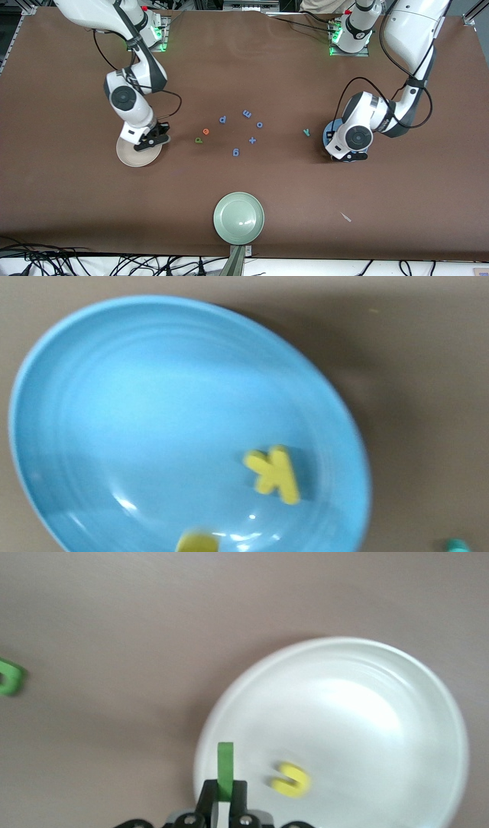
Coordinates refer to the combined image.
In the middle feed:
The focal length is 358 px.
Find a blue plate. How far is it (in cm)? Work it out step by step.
Location: (103, 402)
Edges: (12, 388), (366, 526)
Size in pixels = √((366 - 12)² + (526 - 388)²) = 380 px
Physical size ≈ 19.1 cm
Distance = focal length · physical size / size in pixels = 358 · 19.1 / 380 = 18.0 cm
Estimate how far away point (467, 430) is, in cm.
16.5
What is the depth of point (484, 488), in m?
0.175
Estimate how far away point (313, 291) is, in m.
0.154
